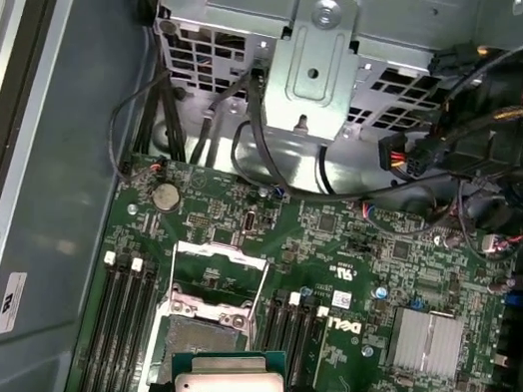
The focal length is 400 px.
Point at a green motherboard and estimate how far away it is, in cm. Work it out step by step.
Pixel: (343, 279)
Edge pixels: (90, 297), (496, 338)
Size in the image = sqrt((496 - 90)^2 + (338 - 297)^2) = 408 px
Real size ≈ 30.3 cm
Distance from the camera = focal length * real size / size in the image = 400 * 30.3 / 408 = 29.7 cm
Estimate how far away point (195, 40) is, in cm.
25.0
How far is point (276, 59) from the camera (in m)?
0.224
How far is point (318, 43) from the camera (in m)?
0.225
